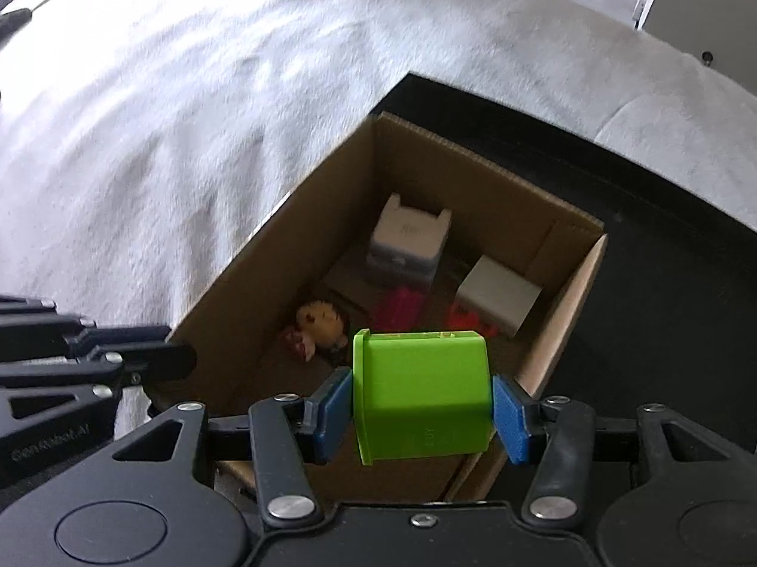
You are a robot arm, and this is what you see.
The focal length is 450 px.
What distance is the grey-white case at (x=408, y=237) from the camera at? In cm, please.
Around 27.2 cm.
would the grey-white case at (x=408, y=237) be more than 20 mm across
Yes.
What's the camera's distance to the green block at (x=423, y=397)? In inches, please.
Around 5.3 in.
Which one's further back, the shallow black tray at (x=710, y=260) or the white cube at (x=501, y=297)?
The shallow black tray.
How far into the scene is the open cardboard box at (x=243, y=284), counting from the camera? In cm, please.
Around 22.0 cm.
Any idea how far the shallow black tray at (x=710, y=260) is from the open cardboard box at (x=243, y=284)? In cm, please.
Around 37.6 cm.
